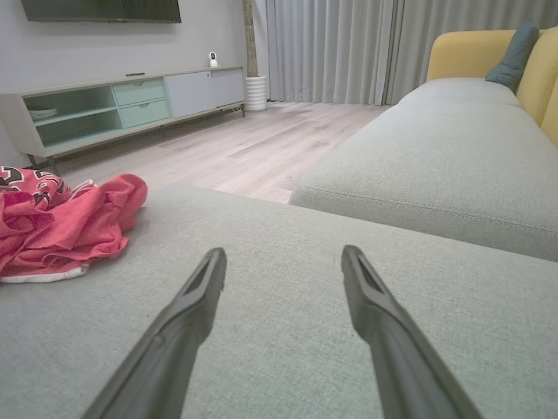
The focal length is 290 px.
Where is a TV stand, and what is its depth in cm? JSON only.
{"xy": [109, 109], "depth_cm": 196.8}
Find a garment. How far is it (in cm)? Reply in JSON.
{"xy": [50, 226], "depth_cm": 33.3}
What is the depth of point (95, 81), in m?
1.84
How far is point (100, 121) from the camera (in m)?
2.06
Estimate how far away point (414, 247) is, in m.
0.33
